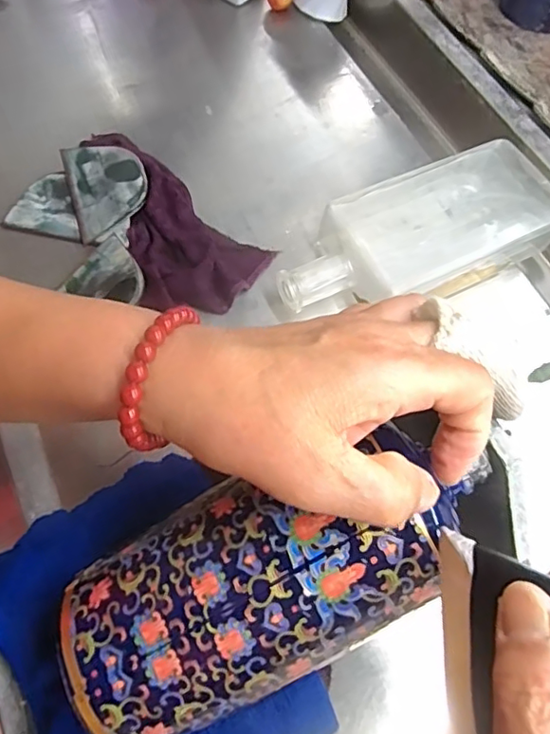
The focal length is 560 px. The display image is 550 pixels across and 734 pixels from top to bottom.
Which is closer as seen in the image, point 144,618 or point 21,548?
point 144,618

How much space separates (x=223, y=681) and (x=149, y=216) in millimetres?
313

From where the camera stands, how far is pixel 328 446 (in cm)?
18.6

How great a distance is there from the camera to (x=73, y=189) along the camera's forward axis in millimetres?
424

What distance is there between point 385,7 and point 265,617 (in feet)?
1.95

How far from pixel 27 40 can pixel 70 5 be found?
2.55 inches

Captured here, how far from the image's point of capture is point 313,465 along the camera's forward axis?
184mm

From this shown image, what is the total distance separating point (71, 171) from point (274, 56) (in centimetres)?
24.5

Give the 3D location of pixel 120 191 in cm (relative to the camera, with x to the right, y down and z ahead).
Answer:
(-11.8, -13.7, 41.8)

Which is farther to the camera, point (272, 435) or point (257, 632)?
point (257, 632)

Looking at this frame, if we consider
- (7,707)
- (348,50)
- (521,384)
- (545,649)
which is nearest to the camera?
(545,649)

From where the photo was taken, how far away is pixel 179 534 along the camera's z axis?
24.1 centimetres

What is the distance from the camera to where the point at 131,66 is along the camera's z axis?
0.50 meters

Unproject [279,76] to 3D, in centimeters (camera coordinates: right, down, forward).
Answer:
(0.4, -28.2, 51.6)

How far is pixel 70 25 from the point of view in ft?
1.71

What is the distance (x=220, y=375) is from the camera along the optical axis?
19.4 cm

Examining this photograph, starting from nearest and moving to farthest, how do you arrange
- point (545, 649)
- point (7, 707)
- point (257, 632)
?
point (545, 649) → point (257, 632) → point (7, 707)

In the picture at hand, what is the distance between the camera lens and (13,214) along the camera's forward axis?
0.42m

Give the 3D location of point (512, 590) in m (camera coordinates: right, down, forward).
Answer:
(0.074, 0.068, 0.186)

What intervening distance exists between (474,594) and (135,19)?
0.58 metres

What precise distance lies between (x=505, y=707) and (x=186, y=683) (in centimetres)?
11.5

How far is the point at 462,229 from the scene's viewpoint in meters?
0.40

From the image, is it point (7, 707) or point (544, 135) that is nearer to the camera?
point (7, 707)
